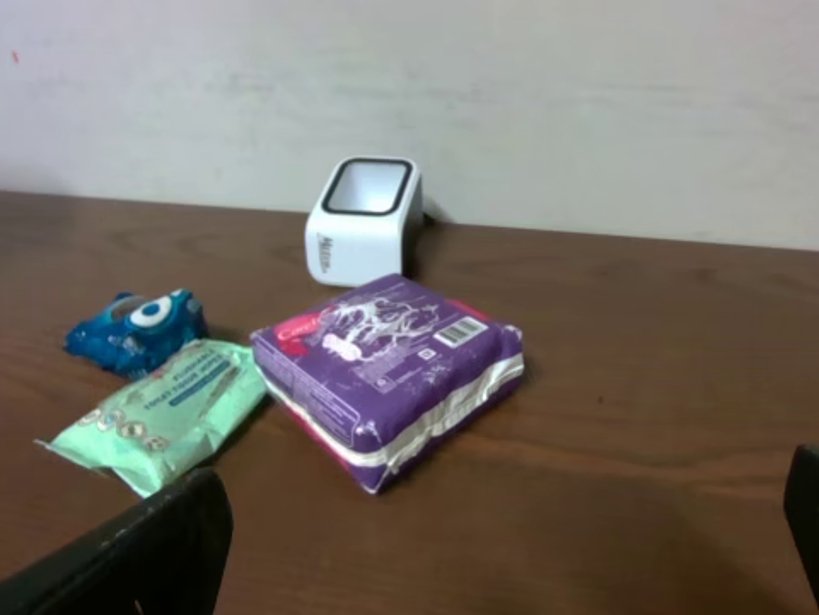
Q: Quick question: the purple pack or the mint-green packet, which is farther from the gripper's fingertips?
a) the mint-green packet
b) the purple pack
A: a
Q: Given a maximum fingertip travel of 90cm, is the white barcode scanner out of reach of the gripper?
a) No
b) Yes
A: a
